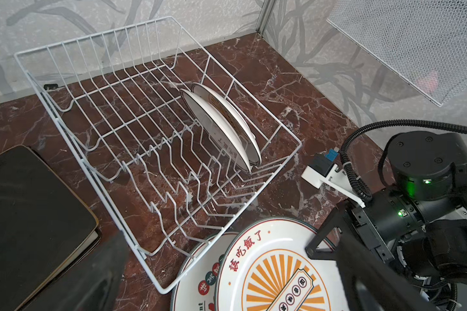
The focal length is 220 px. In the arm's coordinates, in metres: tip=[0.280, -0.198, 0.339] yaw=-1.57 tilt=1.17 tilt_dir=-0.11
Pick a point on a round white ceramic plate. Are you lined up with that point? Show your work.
Round white ceramic plate: at (200, 90)
Spot straight below the gripper: (176, 296)
Error right in the image ≈ -0.009 m (measured parallel to the ground, though from here the point appears right of the landing spot)
Error up in the image ≈ 0.258 m
Image right, in the arm's axes = (cos(yaw), sin(yaw)) = (cos(-1.57), sin(-1.57)) = (0.001, -1.000)
Image up, in the arm's axes = (-sin(yaw), cos(yaw)) = (1.000, 0.001)
Move = error right × image right + error up × image up = -0.009 × (0.001, -1.000) + 0.258 × (1.000, 0.001) = (0.258, 0.009) m
Goal = tip + move = (0.280, -0.198) + (0.258, 0.009) = (0.538, -0.189) m
Length of the move = √(0.258² + 0.009²) = 0.258 m
Lined up (within 0.02 m)? 0.258 ≥ 0.02, so no
